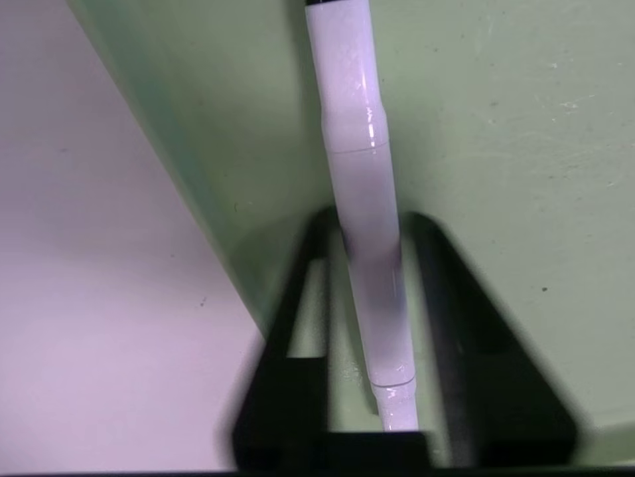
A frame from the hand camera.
Tell me if the marker at <352, 99> is nearer to the camera than 180 mm. (Y/N) Answer: Y
Report the depth value at the tray at <578, 165>. (Unit: millimetres) Tell me briefly. Answer: I'd estimate 114 mm.
which one is more distant the spot at pixel <415, 414> or the spot at pixel <76, 72>
Tell me briefly. Answer: It would be the spot at pixel <415, 414>.
Does the camera see the spot at pixel <456, 257> from a shorter distance than the spot at pixel <127, 224>? (Y/N) Answer: Y
Can you tell how far the spot at pixel <100, 77> is from the camera (millimetres)? Tell me briefly. Answer: I'd estimate 112 mm.
How long would a straight line from the spot at pixel <456, 257> to the tray at <578, 165> be (millimetres)? Tell me briefly. Answer: ~45 mm
Estimate the distance between the camera and the spot at pixel <233, 317>. (Unit: millimetres) Tell me briefly. Answer: 150 mm from the camera.
